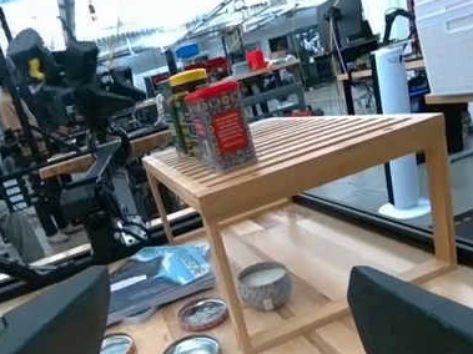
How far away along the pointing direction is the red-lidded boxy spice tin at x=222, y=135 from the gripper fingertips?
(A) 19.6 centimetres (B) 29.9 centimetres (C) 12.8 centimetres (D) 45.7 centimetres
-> (B)
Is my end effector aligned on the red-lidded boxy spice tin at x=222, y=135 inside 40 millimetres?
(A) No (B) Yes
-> (B)
